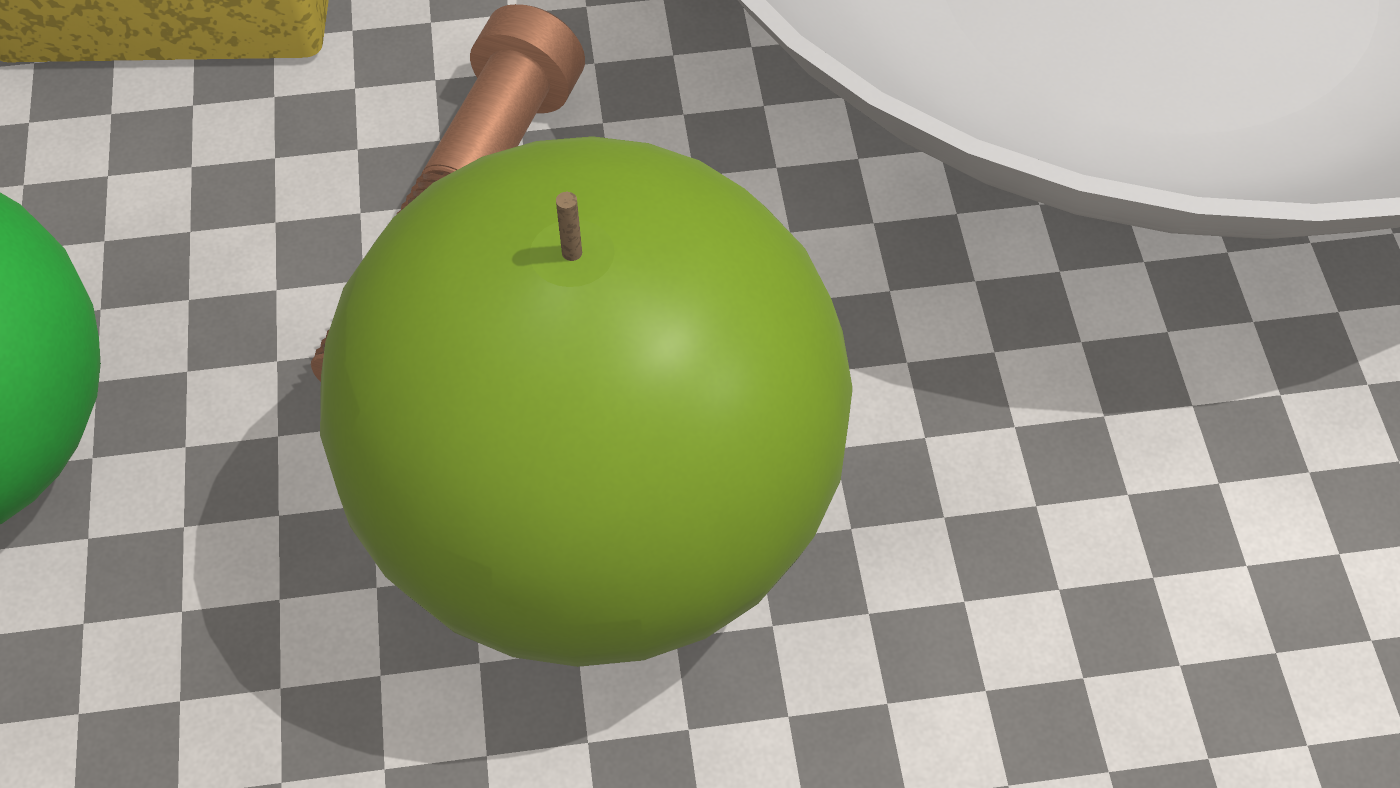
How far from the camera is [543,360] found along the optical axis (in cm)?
21.5

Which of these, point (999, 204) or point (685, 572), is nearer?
point (685, 572)

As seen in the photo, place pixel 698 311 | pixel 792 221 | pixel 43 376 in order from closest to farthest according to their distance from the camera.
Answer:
pixel 698 311, pixel 43 376, pixel 792 221

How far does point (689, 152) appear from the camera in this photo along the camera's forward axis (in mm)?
316

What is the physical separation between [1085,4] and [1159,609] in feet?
0.394

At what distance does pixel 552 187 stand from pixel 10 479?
0.089m

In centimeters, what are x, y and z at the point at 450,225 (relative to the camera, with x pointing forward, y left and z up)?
(22.7, 3.1, 2.1)

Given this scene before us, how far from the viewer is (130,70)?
32.8 centimetres

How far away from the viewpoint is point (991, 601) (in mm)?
269

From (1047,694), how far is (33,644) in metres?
0.148

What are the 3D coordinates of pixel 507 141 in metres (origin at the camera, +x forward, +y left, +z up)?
(0.303, 0.032, 0.042)

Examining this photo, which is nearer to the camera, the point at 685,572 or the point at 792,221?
the point at 685,572

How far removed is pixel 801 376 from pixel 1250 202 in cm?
7.1

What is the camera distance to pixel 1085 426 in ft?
0.935

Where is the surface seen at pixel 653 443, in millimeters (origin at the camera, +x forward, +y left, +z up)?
(215, 6, -6)

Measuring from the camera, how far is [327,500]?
279mm

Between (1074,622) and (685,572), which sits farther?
(1074,622)

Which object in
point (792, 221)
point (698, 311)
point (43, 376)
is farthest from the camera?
point (792, 221)

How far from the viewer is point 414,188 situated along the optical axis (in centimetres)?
29.7

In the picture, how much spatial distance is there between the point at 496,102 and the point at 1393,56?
0.521 ft

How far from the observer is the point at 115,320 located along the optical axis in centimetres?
29.7

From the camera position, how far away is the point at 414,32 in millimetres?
332

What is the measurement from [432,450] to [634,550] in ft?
0.089
